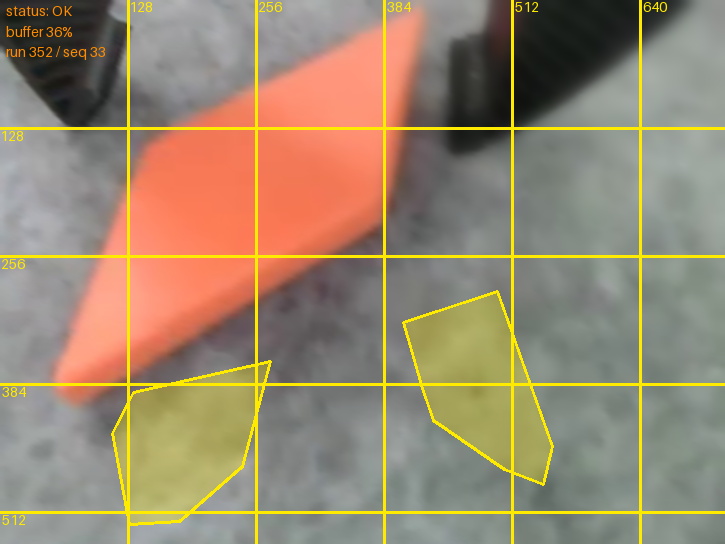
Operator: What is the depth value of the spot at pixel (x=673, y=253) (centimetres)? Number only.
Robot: 10.9
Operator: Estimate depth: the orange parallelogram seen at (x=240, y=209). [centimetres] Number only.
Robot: 10.8
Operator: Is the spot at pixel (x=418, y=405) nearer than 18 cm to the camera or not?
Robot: Yes
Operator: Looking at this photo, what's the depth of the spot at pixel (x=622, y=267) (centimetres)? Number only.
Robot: 10.8
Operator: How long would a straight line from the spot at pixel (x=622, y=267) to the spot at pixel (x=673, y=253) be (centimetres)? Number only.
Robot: 0.8
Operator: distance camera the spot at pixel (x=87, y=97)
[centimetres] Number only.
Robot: 11.2
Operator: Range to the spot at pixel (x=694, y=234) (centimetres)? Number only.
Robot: 11.0
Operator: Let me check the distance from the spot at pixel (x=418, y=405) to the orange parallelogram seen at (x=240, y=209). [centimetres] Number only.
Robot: 3.7
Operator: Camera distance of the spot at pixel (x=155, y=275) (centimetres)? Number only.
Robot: 10.3
